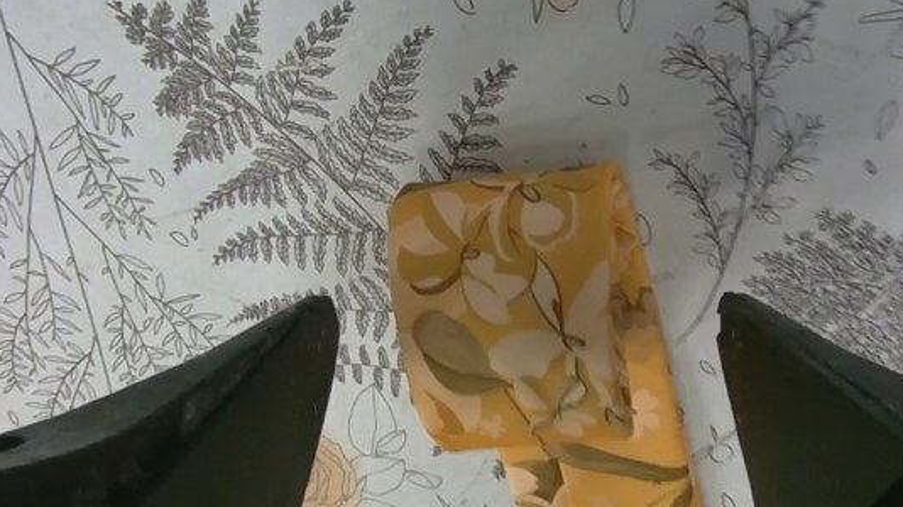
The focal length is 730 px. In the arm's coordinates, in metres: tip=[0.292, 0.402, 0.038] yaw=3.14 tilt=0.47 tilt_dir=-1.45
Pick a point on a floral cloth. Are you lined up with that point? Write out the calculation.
Floral cloth: pixel (525, 303)
Going straight down, the gripper lands at: (525, 307)
Offset right in the image ≈ 0.001 m
Offset up in the image ≈ 0.007 m
Image right, in the arm's axes = (cos(yaw), sin(yaw)) = (cos(3.14), sin(3.14)) = (-1.000, 0.002)
Image up, in the arm's axes = (-sin(yaw), cos(yaw)) = (-0.002, -1.000)
Move = offset right × image right + offset up × image up = 0.001 × (-1.000, 0.002) + 0.007 × (-0.002, -1.000) = (-0.001, -0.007) m
New position = tip + move = (0.292, 0.402) + (-0.001, -0.007) = (0.291, 0.395) m
Distance to move = √((-0.001)² + (-0.007)²) = 0.007 m
Lined up (within 0.02 m)? 0.007 < 0.02, so yes
